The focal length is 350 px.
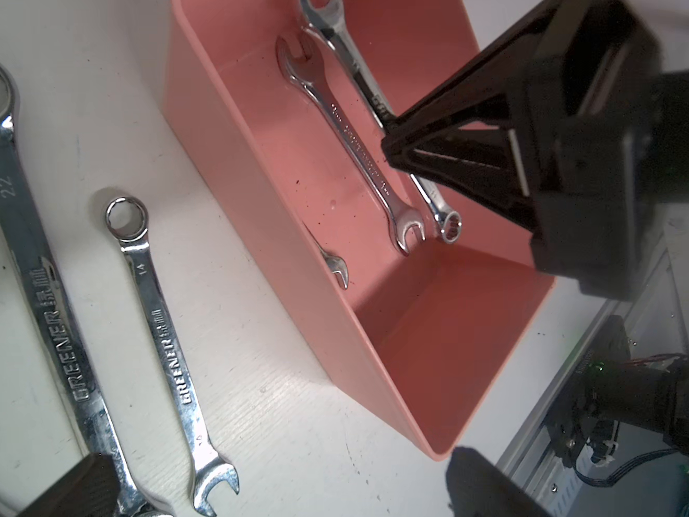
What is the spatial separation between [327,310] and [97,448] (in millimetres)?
132

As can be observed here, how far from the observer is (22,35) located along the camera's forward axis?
0.143 m

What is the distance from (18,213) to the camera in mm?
138

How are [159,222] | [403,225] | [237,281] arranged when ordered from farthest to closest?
[403,225], [237,281], [159,222]

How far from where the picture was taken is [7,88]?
0.444 feet

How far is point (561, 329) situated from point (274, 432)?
367 mm

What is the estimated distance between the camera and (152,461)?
173mm

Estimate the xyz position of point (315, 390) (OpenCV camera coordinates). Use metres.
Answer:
(-0.022, 0.086, 0.240)

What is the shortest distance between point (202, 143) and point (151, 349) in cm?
10.6

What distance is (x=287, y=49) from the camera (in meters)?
0.228

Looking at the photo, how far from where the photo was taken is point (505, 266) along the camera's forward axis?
27.8 centimetres

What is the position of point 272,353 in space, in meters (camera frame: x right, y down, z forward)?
(-0.047, 0.058, 0.220)

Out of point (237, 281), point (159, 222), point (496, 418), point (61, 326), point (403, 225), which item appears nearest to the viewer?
point (61, 326)

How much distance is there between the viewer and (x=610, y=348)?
50.6 cm

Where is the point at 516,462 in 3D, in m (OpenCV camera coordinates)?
(0.169, 0.194, 0.384)

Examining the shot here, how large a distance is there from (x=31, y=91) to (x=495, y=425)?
429 mm

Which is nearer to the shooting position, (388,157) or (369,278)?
(388,157)

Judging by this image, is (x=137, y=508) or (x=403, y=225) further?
(x=403, y=225)

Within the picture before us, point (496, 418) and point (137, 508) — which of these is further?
point (496, 418)

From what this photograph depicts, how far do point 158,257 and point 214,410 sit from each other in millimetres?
90

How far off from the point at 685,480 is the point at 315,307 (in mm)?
821

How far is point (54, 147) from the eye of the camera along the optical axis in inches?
5.89

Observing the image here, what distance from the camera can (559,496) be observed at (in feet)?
1.416
